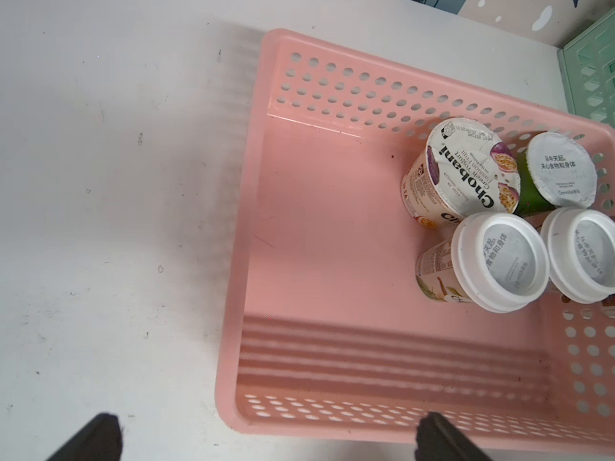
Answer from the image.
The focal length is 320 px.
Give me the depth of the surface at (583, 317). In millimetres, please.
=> About 321 millimetres.
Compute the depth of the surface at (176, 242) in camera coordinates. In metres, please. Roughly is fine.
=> About 0.26 metres.
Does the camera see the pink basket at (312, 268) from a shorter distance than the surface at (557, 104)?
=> yes
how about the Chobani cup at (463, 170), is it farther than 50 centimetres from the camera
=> no
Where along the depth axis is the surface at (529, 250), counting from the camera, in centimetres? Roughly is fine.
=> About 27 centimetres.
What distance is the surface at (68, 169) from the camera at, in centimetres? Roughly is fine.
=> Close to 24 centimetres.
